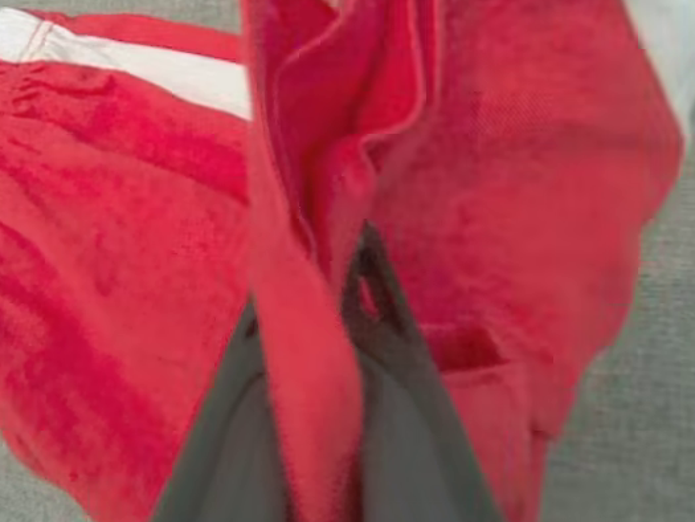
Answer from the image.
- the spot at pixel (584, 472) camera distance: 7 inches
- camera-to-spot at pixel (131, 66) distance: 8 inches
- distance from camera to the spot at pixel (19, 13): 9 inches
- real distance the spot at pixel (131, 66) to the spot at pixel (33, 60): 2 inches
